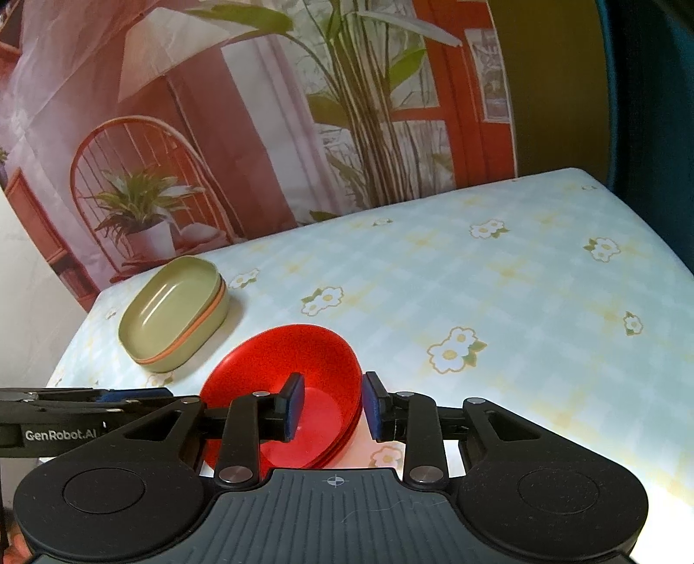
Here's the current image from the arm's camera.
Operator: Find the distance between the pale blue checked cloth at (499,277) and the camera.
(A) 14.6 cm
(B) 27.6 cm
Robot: (B) 27.6 cm
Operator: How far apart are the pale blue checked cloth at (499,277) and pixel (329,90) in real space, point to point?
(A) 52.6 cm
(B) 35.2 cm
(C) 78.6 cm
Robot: (B) 35.2 cm
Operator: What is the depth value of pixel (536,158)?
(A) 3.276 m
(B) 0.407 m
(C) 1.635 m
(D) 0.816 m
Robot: (B) 0.407 m
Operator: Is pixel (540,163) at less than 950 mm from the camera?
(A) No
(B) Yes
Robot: (B) Yes
